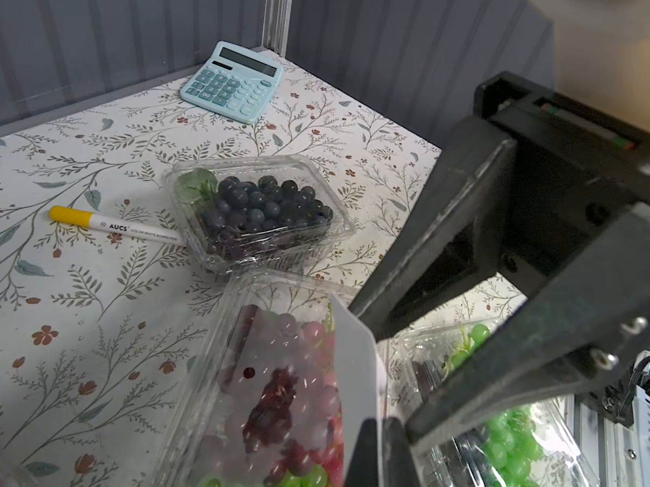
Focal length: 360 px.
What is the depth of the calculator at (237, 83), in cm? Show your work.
Physical size ≈ 12.5 cm
Endpoints: (200, 68), (272, 97)
Apparent size = sqrt((272 - 200)^2 + (97 - 68)^2) = 78 px
Depth = focal length * physical size / apparent size = 360 * 12.5 / 78 = 57.7 cm
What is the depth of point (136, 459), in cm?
26.9
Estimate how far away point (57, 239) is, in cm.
35.9
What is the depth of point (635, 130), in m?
0.101
